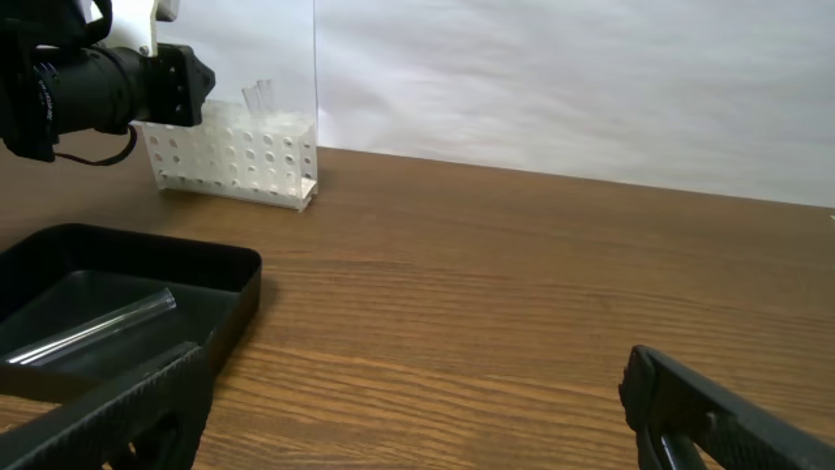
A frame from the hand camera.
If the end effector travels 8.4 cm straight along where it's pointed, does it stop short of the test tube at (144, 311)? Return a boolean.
true
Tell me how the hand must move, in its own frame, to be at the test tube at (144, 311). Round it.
left: 0.22 m / down: 0.13 m / forward: 0.19 m
